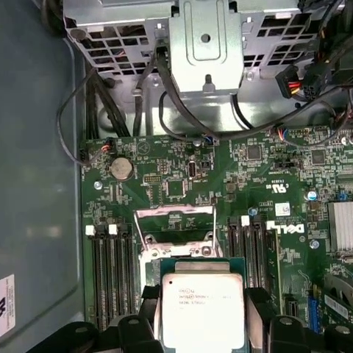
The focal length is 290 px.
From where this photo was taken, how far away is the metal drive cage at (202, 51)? 19.3cm
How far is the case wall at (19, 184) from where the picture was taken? 17.9cm
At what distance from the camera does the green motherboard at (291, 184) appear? 26.4cm
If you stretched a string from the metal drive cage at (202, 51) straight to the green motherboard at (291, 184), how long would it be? 14.4cm
